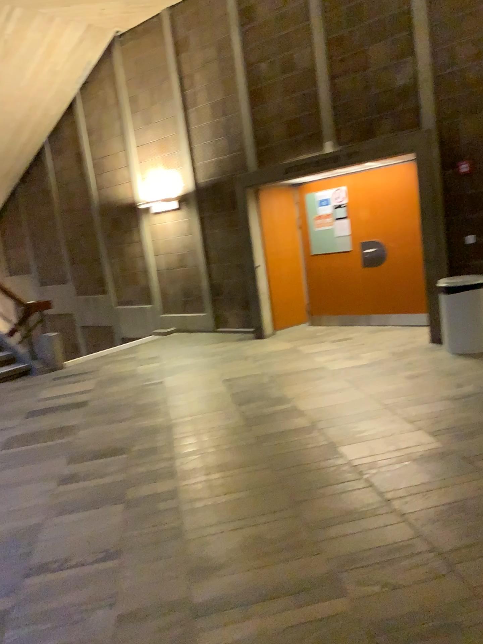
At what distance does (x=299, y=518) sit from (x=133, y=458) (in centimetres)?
149

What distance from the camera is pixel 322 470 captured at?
3.20 metres

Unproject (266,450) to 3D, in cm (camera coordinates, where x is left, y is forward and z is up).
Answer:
(-18, 360, -91)

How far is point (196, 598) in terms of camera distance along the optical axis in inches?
86.4

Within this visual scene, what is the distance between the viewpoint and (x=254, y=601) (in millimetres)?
2133

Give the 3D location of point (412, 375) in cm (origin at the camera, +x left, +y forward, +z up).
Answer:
(-157, 488, -55)

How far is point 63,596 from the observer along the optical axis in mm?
2312

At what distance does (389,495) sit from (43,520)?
1924mm

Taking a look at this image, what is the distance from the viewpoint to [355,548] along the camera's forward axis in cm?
239

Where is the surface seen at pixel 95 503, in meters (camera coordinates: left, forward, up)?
(0.85, 3.15, -1.11)

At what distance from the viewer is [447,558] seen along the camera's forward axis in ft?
7.37

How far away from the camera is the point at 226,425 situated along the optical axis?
4172mm

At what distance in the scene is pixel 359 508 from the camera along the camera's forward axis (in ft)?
8.95

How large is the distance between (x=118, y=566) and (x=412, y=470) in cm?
168

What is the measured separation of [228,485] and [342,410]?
1375 mm

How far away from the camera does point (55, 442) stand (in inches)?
167
